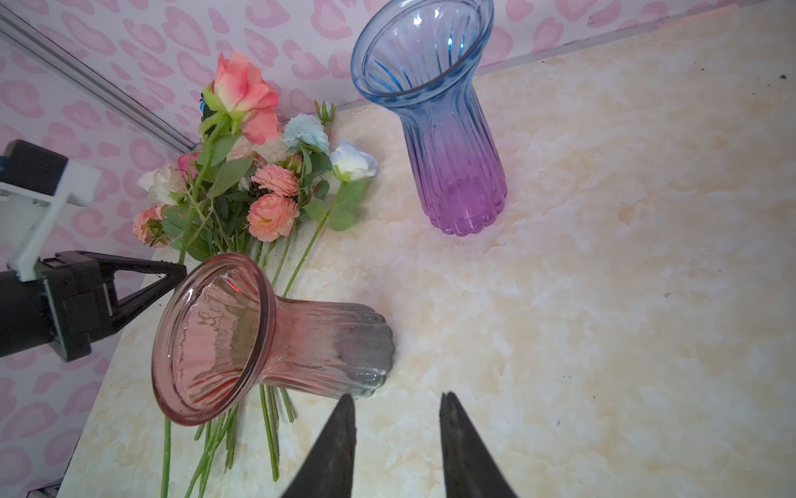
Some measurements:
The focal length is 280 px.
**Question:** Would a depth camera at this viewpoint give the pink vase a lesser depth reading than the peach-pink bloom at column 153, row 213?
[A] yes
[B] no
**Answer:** [A] yes

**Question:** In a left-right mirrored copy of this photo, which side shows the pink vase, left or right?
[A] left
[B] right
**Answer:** [B] right

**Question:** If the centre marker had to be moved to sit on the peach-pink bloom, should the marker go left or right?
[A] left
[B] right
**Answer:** [A] left

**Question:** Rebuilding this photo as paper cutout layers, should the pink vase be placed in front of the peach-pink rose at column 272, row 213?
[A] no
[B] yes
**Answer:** [B] yes

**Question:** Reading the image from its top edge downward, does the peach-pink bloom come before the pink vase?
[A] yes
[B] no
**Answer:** [A] yes

